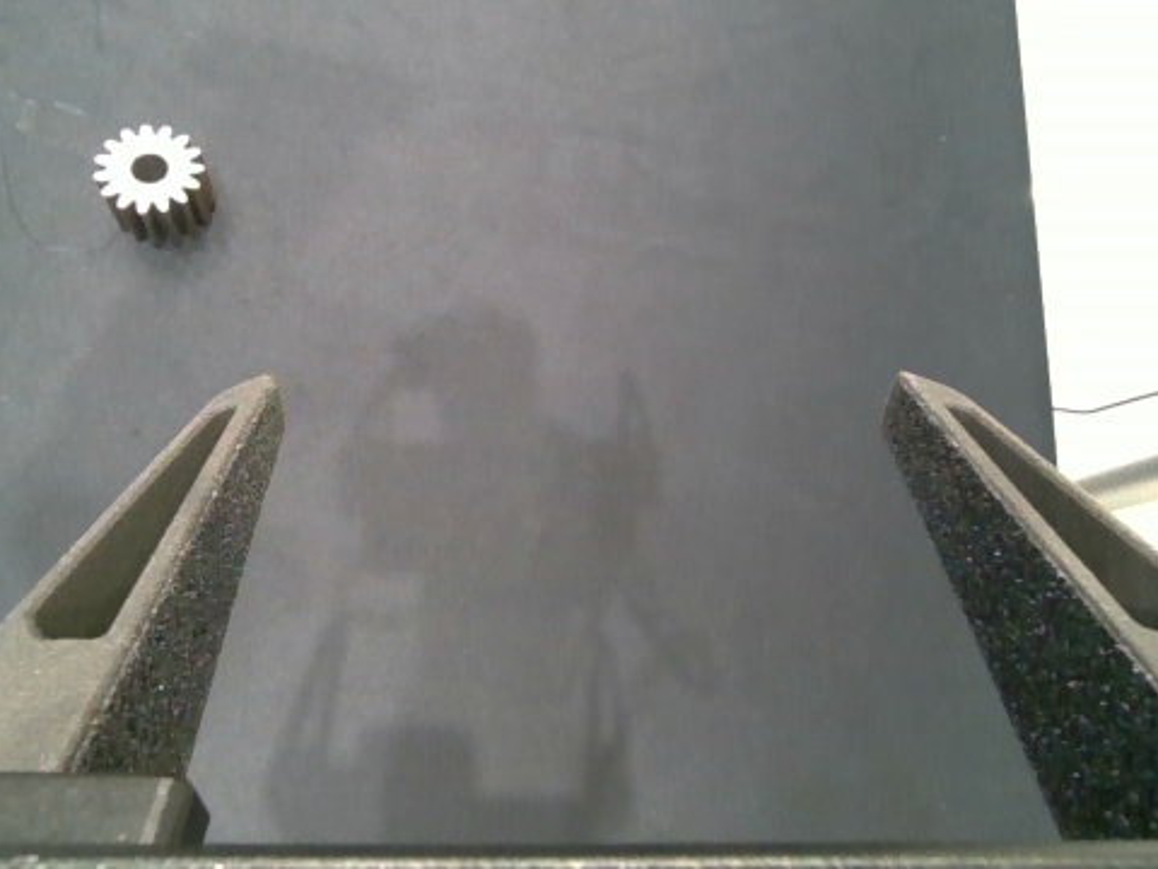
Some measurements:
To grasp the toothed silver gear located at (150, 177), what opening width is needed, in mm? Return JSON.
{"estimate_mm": 40}
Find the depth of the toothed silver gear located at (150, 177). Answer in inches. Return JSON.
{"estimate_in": 12.7}
